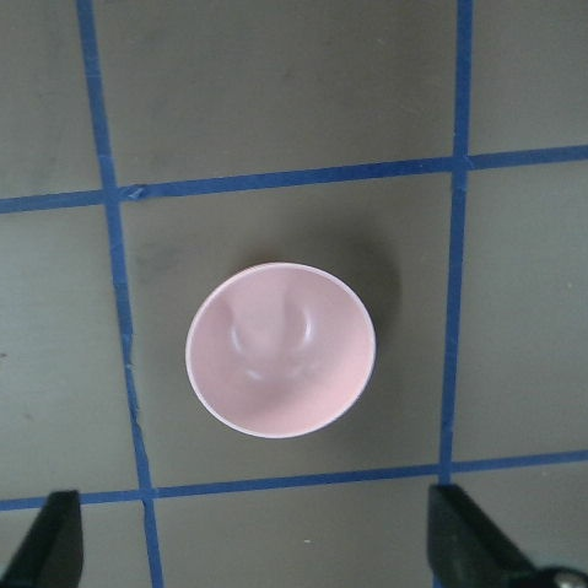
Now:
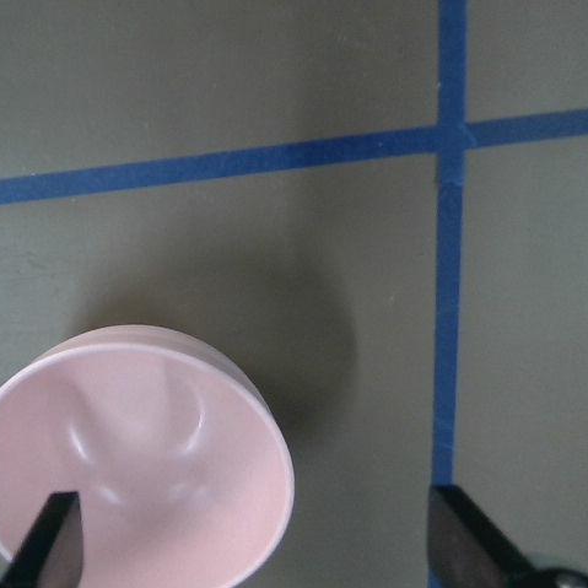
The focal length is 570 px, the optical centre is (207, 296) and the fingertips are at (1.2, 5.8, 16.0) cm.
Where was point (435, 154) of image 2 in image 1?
[451, 172]
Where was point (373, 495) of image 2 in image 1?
[406, 389]
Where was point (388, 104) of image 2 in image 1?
[426, 144]
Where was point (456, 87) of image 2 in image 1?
[463, 136]
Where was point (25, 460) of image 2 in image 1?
[207, 348]
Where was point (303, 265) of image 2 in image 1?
[371, 236]
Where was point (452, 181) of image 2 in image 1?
[460, 188]
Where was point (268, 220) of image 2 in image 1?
[352, 208]
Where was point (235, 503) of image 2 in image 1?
[326, 378]
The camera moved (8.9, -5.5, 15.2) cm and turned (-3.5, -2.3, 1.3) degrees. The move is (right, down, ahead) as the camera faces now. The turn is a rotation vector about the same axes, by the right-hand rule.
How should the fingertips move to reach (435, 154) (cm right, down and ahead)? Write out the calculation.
Same point in image 1: (451, 172)
Lens distortion: small
Corrected for the turn = (451, 172) rotated by (3.5, 2.3, -1.3) degrees = (479, 126)
Disparity in x = 479 - 435 = 44 px
Pixels from centre = 479 - 207 = 272 px
Depth = (focal length * move right - pixels from centre * move ahead) / disparity = (570 * 8.9 - 272 * 15.2) / 44 = (5073 - 4134.4) / 44 = 938.6 / 44 = 21.3 cm
Right of the camera = (x - centre x) * depth / focal length = (435 - 207) * 21.3 / 570 = 8.5 cm
Down from the camera = (y - centre y) * depth / focal length = (154 - 296) * 21.3 / 570 = -5.3 cm
Offset = (right, down, depth) - fingertips = (8.5, -5.3, 21.3) - (1.2, 5.8, 16.0) = (7.3, -11.1, 5.3) cm
Is that point where the fingertips would close? no
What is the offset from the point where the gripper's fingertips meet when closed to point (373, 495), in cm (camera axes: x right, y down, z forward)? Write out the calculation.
Same point in image 1: (406, 389)
Lens distortion: small
Corrected for the turn = (406, 389) rotated by (3.5, 2.3, -1.3) degrees = (432, 350)
Disparity in y = 350 - 495 = -145 px
Pixels from centre = 350 - 296 = 54 px
Depth = (focal length * move down - pixels from centre * move ahead) / disparity = (570 * (-5.5) - 54 * 15.2) / (-145) = (-3135 - 820.8) / (-145) = -3955.8 / (-145) = 27.3 cm
Right of the camera = (x - centre x) * depth / focal length = (373 - 207) * 27.3 / 570 = 8.0 cm
Down from the camera = (y - centre y) * depth / focal length = (495 - 296) * 27.3 / 570 = 9.5 cm
Offset = (right, down, depth) - fingertips = (8.0, 9.5, 27.3) - (1.2, 5.8, 16.0) = (6.8, 3.7, 11.3) cm
Is that point where the fingertips would close? no
